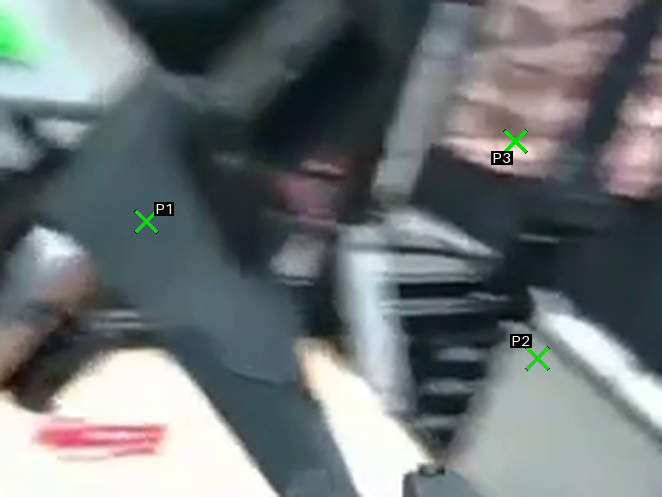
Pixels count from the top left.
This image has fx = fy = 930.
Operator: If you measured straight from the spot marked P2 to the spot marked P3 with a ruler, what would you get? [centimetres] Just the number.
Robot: 69
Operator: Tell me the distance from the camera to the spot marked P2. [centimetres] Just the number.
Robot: 286
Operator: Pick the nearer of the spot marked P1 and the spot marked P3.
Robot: spot marked P1
